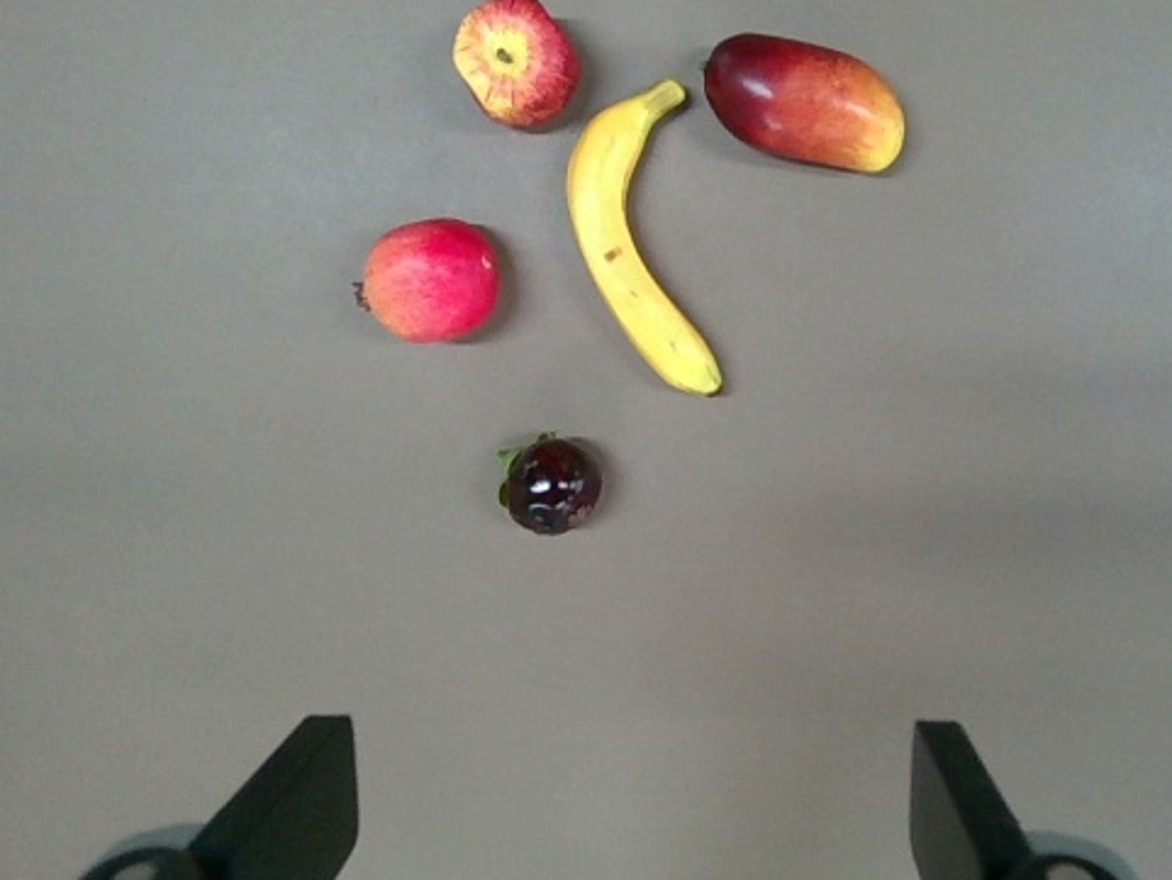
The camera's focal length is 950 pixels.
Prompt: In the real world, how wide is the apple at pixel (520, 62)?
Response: 61 millimeters

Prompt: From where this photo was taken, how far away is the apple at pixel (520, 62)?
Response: 524 millimeters

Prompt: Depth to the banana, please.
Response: 555 millimeters

